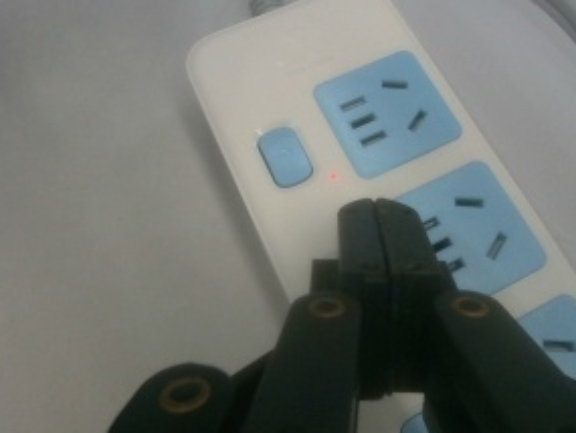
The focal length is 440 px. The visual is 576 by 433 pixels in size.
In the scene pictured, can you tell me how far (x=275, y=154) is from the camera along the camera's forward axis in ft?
0.412

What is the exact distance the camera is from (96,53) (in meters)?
0.176

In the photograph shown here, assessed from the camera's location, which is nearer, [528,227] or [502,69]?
[528,227]

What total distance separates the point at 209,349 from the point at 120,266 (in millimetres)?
40

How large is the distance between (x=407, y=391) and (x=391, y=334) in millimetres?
11

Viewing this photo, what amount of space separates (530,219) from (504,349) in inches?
2.67

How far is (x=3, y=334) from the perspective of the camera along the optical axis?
0.146 m

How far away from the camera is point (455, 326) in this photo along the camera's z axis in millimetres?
63

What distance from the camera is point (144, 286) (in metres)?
0.147

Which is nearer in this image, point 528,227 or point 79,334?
point 528,227

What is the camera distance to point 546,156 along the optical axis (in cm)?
14.8

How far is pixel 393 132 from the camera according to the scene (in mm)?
124

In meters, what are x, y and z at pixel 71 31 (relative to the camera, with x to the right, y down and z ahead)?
(-0.085, -0.073, 0.181)

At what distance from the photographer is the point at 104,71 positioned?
0.173m

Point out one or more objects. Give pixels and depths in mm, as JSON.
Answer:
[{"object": "white power strip", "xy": [332, 154], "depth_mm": 124}]

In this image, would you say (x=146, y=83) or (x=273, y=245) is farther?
(x=146, y=83)

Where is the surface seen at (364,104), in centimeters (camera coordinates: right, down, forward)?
(2.3, -3.3, 12.8)

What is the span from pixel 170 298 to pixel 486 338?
107mm
